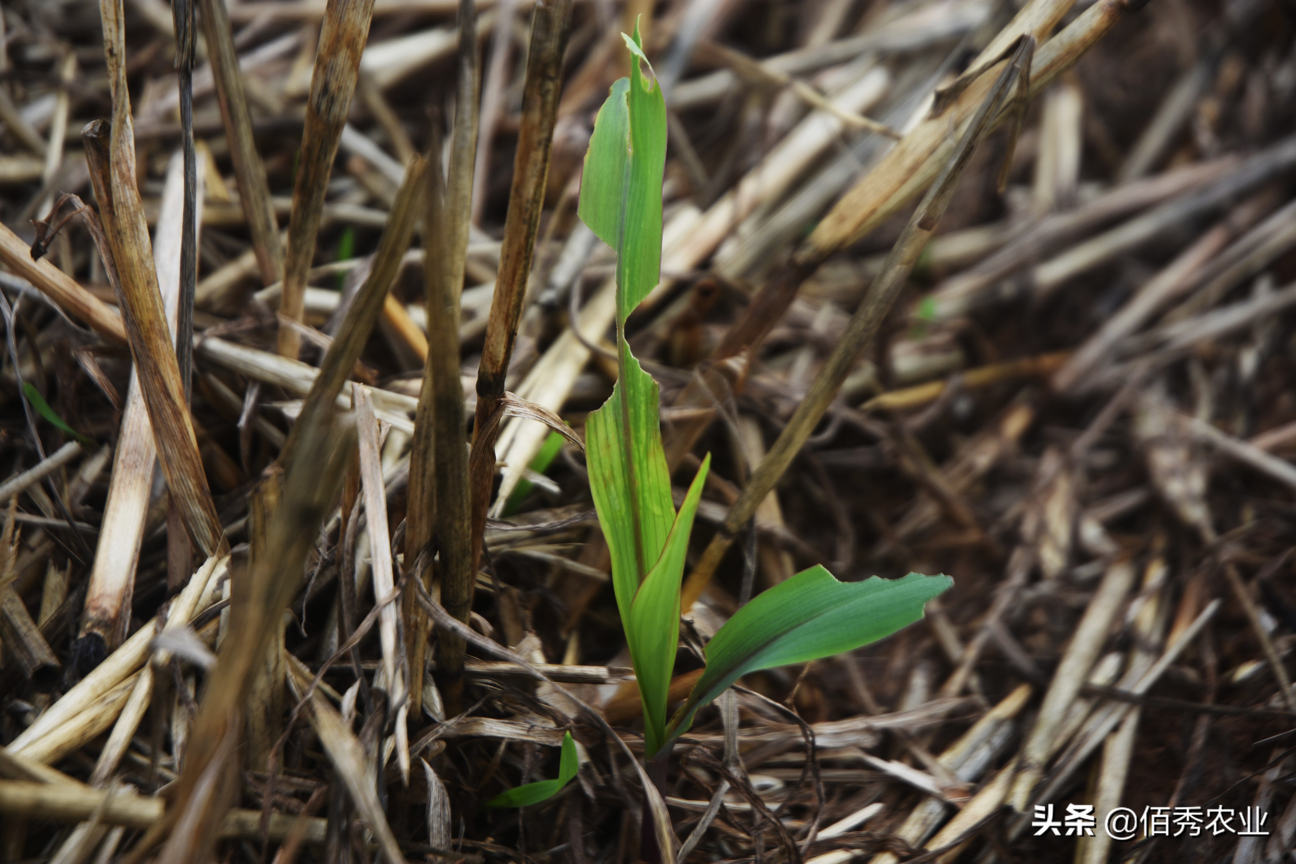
Find the depth of the tan stalk segment at (865, 320). No need to be exact. Answer: 188 millimeters
Give me the depth of the green leaf at (662, 619). No need to be exact. Answer: 178 millimeters
how far past the surface at (209, 564) is the surface at (1198, 589), depth-wise
No need to be exact. Answer: 75 millimeters
Is the withered leaf sheath at (144, 295) out past 110 millimeters from the camera? (yes/no) Answer: Yes
Say which is nearer to the lens: the young green shoot at (644, 472) or the surface at (1189, 661). Answer: The young green shoot at (644, 472)
Let me know the depth of the surface at (11, 167). No need to be exact. Answer: 264 millimeters
Please compute the straight-line distance between the withered leaf sheath at (144, 295) and the green leaf at (662, 619). No need to be exact. Answer: 124 millimeters
How far is the young green shoot at (644, 472) from the tan stalk segment at (865, 320)? No need to be exact. Answer: 53 millimeters
